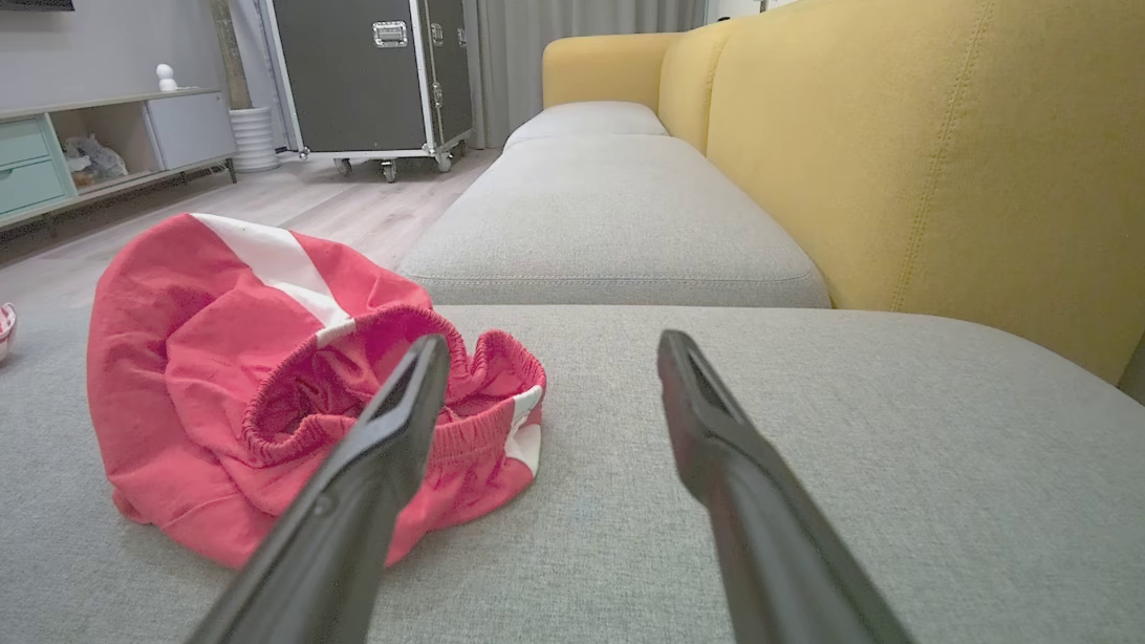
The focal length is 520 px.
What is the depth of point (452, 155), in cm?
308.8
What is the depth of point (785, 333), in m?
0.396
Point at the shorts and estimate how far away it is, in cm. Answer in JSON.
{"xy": [220, 382], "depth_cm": 24.8}
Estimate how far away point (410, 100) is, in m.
2.479
